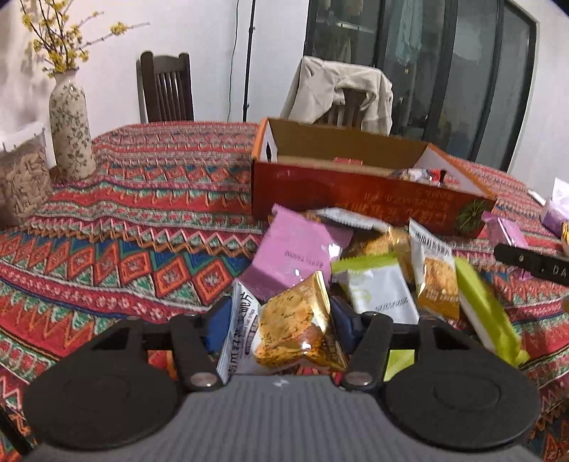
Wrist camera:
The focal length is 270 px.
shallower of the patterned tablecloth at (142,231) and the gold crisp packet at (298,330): The gold crisp packet
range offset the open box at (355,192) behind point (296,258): 0.066 metres
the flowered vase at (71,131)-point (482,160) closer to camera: The flowered vase at (71,131)
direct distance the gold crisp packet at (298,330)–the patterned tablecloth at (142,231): 0.215 metres
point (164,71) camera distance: 0.752 metres
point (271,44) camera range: 1.451 metres
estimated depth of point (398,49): 1.750 metres
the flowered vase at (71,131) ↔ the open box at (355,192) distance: 0.425 metres
